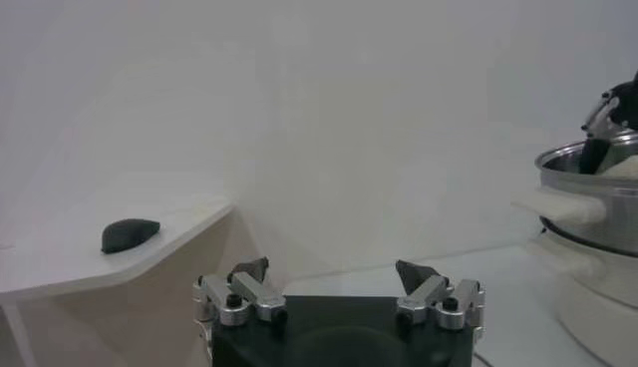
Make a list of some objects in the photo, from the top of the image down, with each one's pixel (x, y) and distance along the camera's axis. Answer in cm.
silver steamer pot: [598, 211]; 31.0 cm
dark green object: [129, 233]; 53.6 cm

